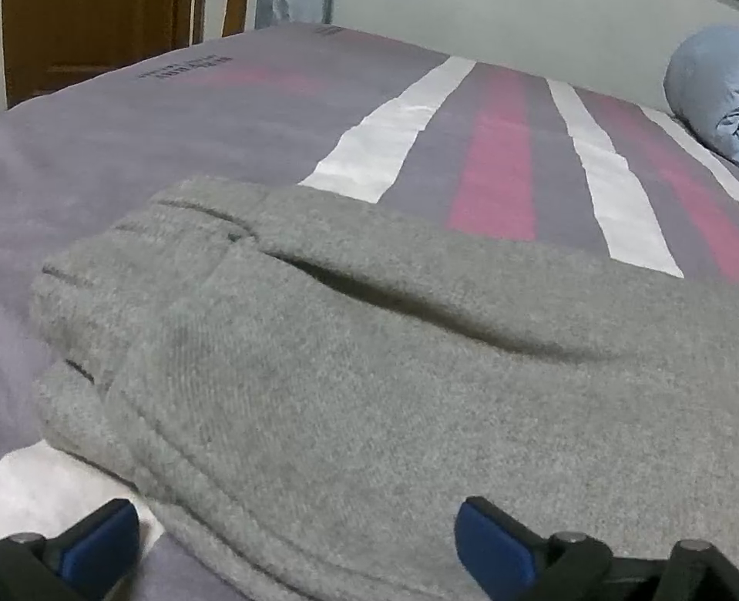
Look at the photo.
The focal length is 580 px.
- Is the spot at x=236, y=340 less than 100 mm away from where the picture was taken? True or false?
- false
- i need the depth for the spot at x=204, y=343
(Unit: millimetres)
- 158 mm
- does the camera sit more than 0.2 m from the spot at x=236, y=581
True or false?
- false
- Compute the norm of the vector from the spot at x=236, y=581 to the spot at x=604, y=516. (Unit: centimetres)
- 11 cm
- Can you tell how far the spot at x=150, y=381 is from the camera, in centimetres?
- 14 cm
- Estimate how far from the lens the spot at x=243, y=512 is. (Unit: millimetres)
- 129 mm
